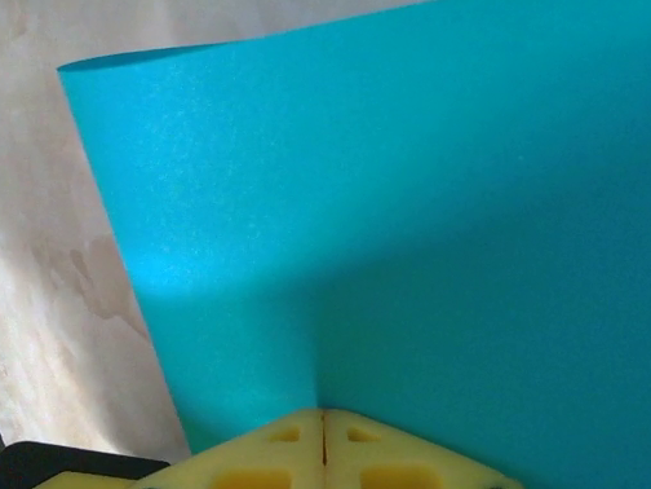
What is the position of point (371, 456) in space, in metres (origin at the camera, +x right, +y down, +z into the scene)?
(0.007, 0.030, 0.073)

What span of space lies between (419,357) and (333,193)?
2.8cm

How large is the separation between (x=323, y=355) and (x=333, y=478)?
0.024 metres

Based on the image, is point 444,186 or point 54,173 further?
point 54,173

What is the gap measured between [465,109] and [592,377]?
3.6 centimetres

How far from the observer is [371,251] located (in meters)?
0.075

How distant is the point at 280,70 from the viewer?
0.245ft

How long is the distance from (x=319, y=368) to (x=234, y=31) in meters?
0.060

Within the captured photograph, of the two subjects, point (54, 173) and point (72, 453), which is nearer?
point (72, 453)

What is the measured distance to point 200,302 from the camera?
0.104m

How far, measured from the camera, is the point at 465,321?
69mm

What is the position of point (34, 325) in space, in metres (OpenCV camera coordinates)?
(-0.118, 0.033, 0.203)

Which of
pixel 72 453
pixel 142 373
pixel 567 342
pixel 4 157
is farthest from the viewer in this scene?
pixel 4 157

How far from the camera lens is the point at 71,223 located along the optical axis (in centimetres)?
15.2

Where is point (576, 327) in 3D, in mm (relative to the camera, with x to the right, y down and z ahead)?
(30, 10, 61)

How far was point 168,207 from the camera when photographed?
3.97 inches

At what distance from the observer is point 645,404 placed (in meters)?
0.059

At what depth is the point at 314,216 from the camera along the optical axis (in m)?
0.080

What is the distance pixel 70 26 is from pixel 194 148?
6.4 cm

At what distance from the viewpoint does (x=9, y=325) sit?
0.752ft

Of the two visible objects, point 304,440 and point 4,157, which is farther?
point 4,157

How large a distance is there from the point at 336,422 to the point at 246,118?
0.052m

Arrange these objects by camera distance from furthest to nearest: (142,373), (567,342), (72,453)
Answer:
(142,373)
(72,453)
(567,342)
